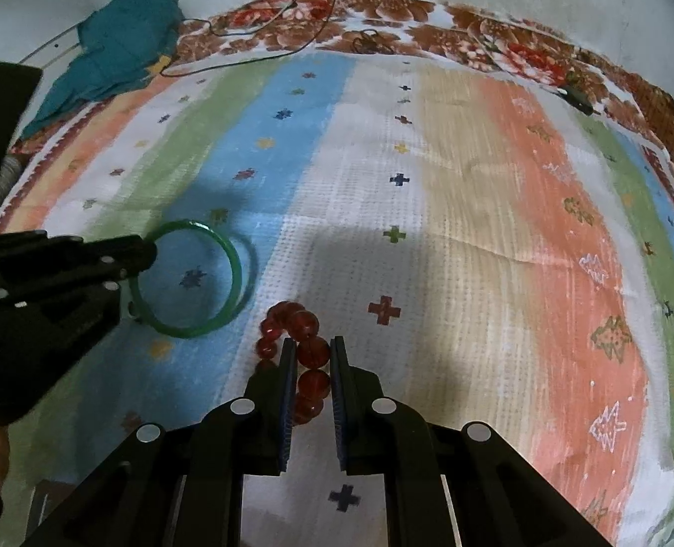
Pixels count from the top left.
What depth does the camera see the spot at pixel [506, 177] at?
Approximately 10.0 inches

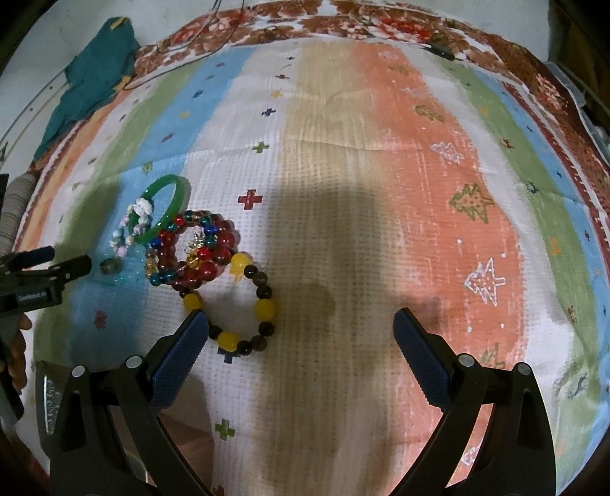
What depth does the camera see the spot at pixel [413, 386] at?
Approximately 4.6 inches

